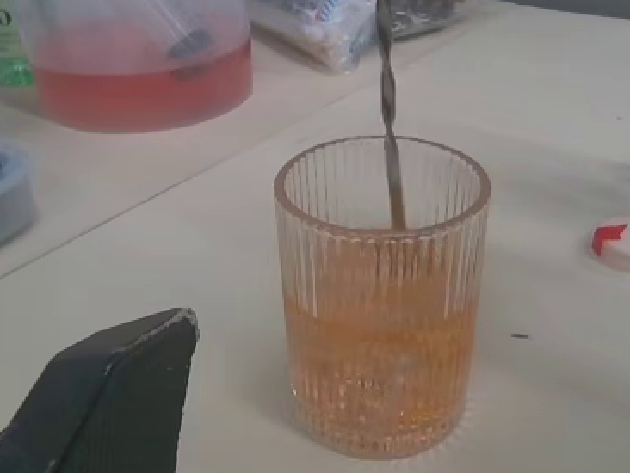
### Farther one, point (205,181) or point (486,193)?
point (205,181)

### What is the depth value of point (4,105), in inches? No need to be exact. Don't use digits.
twenty-one inches

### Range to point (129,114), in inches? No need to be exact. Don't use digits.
eighteen inches

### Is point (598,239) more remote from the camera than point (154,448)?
yes

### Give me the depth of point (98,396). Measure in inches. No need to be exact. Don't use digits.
three inches

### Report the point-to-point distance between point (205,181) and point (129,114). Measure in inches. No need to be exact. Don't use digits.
four inches

